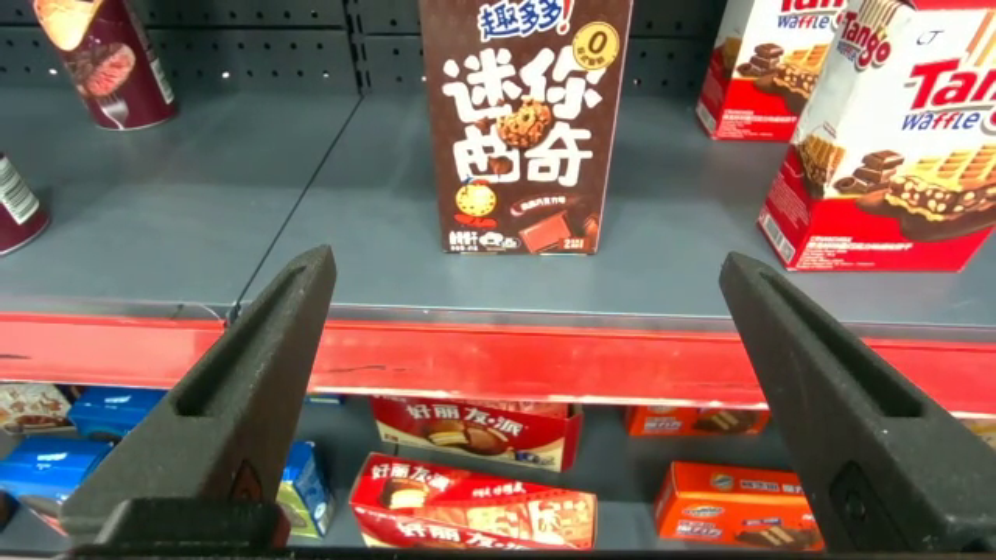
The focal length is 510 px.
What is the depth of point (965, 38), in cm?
18.3
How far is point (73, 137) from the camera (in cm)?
39.9
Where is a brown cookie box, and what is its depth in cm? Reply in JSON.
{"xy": [522, 126], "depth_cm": 21.9}
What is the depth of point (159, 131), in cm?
40.8
